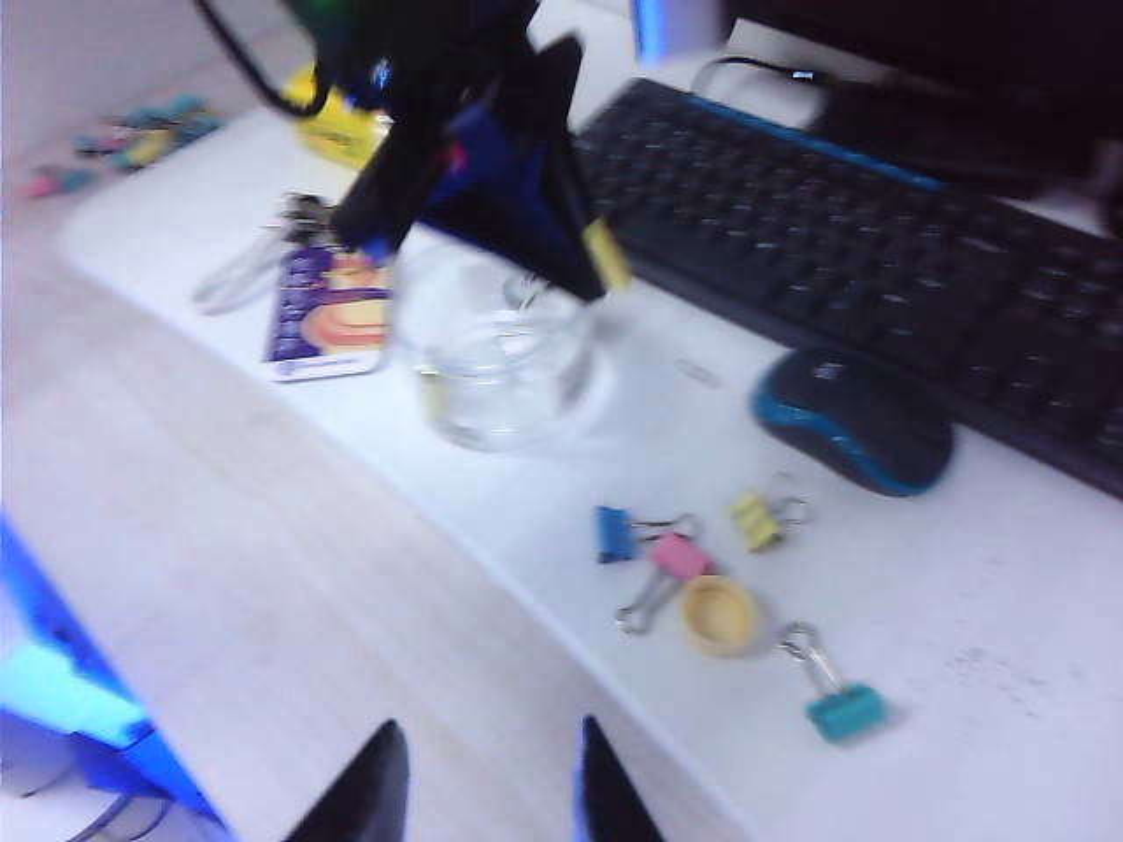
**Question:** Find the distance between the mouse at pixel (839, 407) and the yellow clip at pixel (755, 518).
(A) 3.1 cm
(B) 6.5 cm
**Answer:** (B)

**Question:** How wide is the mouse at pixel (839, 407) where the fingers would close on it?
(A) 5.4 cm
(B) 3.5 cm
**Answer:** (A)

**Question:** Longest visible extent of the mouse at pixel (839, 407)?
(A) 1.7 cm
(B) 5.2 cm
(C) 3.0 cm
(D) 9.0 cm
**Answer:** (D)

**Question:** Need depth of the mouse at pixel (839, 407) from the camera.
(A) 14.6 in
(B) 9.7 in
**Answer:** (A)

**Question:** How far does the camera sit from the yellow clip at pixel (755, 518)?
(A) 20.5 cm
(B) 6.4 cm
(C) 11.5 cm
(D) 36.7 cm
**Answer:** (D)

